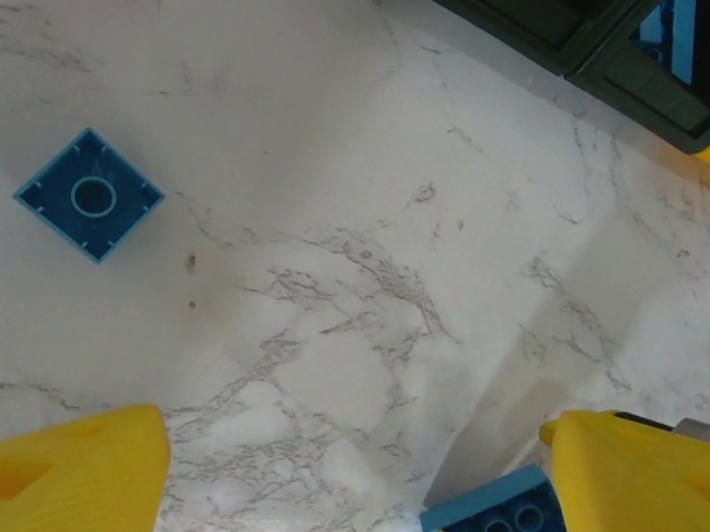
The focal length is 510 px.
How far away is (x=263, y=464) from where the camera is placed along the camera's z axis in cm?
21.2

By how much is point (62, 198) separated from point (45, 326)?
47mm

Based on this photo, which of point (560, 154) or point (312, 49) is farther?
point (560, 154)

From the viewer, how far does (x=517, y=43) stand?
238 millimetres

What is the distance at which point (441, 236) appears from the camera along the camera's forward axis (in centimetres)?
25.4

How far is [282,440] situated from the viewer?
0.22m

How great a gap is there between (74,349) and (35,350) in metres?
0.01

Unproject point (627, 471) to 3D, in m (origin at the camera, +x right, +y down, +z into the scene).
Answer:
(0.038, 0.029, 0.069)

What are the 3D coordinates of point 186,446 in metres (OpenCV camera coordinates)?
(-0.066, 0.071, 0.197)

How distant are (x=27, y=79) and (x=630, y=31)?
0.25 metres

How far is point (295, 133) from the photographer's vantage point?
21.7 cm

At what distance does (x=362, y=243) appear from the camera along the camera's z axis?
0.765ft

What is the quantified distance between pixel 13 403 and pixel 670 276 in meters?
0.38

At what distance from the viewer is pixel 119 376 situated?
0.608 ft

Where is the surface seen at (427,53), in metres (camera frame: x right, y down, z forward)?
(0.035, -0.104, 0.249)

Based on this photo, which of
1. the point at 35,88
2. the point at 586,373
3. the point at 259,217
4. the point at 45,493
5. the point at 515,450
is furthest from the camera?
the point at 586,373

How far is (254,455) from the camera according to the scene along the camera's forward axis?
0.688ft

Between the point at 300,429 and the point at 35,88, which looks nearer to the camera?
the point at 35,88

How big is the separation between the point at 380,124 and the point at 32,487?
0.20m

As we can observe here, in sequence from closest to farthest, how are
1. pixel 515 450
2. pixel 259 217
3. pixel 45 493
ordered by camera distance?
pixel 45 493 → pixel 259 217 → pixel 515 450

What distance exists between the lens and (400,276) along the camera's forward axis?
0.797 ft

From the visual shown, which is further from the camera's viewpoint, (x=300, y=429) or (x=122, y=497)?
(x=300, y=429)

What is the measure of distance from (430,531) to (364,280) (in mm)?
123
